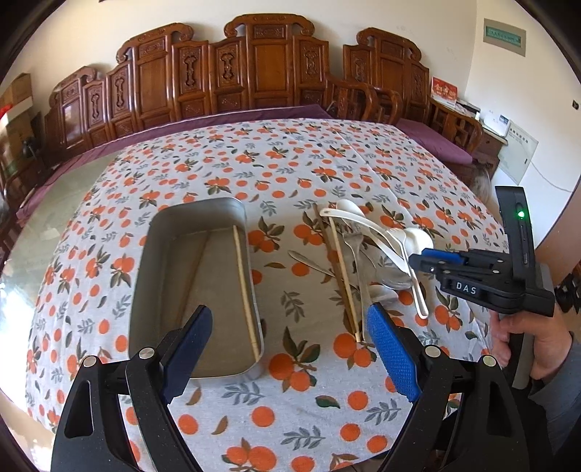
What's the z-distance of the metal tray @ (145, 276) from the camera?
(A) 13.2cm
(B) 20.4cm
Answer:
(B) 20.4cm
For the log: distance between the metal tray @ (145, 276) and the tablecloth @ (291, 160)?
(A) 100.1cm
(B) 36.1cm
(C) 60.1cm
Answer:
(B) 36.1cm
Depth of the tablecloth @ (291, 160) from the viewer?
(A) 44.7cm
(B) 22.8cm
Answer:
(A) 44.7cm
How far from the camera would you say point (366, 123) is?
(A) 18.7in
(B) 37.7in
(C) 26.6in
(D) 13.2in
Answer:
(C) 26.6in
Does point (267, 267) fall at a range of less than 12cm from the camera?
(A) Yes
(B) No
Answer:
(B) No
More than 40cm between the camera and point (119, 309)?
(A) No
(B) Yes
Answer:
(A) No
